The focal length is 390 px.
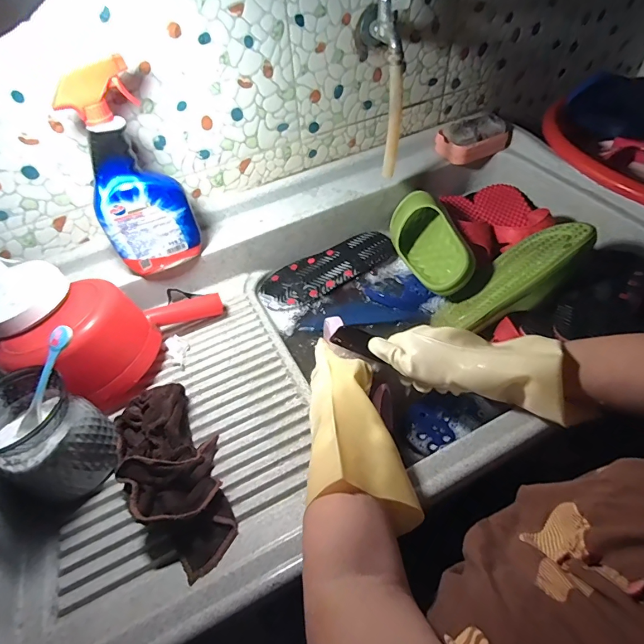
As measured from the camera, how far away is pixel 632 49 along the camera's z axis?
859 mm

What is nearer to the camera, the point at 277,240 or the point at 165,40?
the point at 165,40

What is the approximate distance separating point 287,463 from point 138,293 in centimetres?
36.7

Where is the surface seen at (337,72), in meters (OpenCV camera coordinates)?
(0.025, -0.394, 0.613)

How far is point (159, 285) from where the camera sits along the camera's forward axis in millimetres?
619

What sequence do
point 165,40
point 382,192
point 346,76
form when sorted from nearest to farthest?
point 165,40 → point 346,76 → point 382,192

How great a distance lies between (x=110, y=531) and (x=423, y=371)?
0.374 meters

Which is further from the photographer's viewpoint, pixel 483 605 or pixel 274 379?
pixel 274 379

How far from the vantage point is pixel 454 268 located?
0.600m

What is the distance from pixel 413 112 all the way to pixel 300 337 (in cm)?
47.7

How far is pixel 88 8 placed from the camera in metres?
0.438

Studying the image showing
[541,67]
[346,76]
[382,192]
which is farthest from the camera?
[541,67]

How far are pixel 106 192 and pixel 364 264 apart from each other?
0.403 metres

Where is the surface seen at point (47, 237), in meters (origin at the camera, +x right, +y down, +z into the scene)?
(-0.410, -0.126, 0.578)

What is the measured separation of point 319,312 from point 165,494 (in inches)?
13.98

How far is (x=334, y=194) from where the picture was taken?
0.707 m

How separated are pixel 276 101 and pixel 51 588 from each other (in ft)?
2.184

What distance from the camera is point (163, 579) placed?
0.364 metres

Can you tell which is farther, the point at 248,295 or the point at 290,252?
the point at 290,252

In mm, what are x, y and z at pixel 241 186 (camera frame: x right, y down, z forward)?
(-139, -232, 665)

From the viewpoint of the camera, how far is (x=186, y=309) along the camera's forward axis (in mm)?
582

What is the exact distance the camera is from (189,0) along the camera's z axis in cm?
47.1

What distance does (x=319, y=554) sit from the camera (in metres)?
0.270
